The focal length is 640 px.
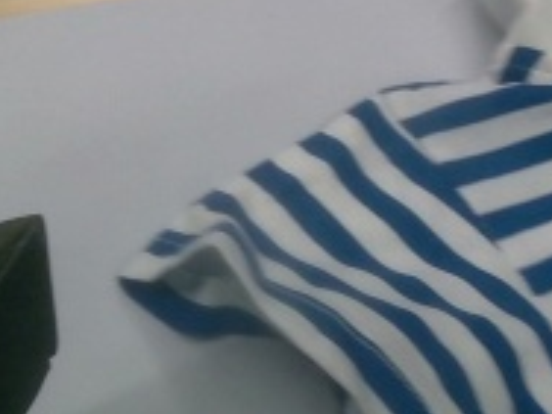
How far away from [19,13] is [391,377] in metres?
0.201

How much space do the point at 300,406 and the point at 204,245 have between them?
43 mm

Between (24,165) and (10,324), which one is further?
(24,165)

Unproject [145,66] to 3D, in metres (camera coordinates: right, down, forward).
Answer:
(-0.042, -0.045, 0.203)

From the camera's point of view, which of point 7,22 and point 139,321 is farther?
point 7,22

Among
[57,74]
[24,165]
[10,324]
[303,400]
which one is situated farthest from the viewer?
[57,74]

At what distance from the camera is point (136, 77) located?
19.9 centimetres

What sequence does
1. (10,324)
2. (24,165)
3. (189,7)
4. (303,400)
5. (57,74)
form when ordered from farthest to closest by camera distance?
(189,7), (57,74), (24,165), (303,400), (10,324)

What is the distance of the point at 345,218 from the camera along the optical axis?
0.176m

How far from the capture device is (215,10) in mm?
227

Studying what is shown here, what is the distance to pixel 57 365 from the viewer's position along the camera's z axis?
0.138 meters

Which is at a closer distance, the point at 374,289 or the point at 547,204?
the point at 374,289

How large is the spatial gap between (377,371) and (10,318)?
0.071 meters

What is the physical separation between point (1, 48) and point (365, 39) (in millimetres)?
123

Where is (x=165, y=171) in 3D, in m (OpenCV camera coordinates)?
(-0.031, -0.010, 0.177)

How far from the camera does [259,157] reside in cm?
18.6

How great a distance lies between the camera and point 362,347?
126 mm

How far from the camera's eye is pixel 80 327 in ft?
0.474

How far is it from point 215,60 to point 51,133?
0.060m

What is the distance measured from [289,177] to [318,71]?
5.0 centimetres

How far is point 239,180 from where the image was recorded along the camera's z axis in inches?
7.03

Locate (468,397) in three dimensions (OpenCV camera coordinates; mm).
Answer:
(40, 40, 135)

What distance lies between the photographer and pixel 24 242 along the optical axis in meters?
0.086
